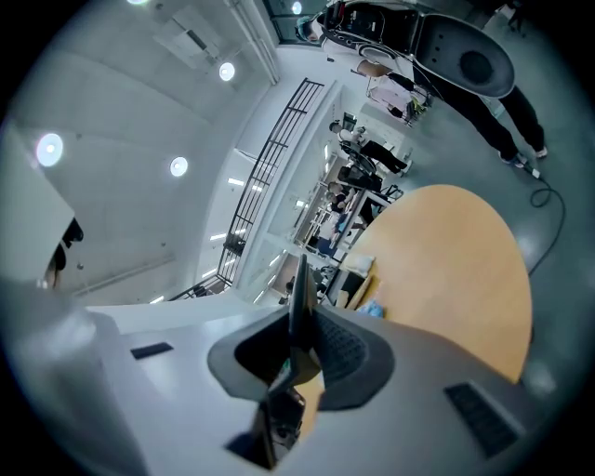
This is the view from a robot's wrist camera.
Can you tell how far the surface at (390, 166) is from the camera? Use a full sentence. The surface at (390, 166) appears at a camera distance of 7.2 feet.
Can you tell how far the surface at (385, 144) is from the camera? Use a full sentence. The surface at (385, 144) appears at a camera distance of 9.2 feet.
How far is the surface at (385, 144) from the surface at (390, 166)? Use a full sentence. The vector from the surface at (385, 144) to the surface at (390, 166) has a length of 4.1 feet.
